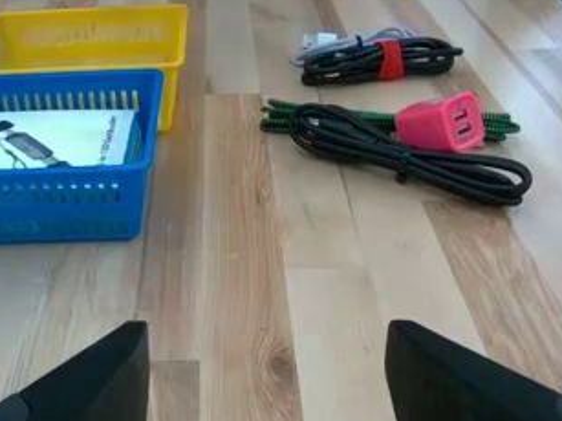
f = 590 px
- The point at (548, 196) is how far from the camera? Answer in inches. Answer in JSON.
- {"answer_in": 15.1}
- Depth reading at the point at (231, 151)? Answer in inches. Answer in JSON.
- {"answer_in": 16.3}
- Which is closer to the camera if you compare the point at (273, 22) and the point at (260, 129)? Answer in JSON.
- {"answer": "point at (260, 129)"}
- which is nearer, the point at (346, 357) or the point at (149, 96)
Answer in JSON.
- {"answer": "point at (346, 357)"}
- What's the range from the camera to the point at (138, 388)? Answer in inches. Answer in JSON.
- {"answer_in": 3.6}
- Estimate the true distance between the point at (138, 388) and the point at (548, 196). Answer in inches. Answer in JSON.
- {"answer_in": 13.7}
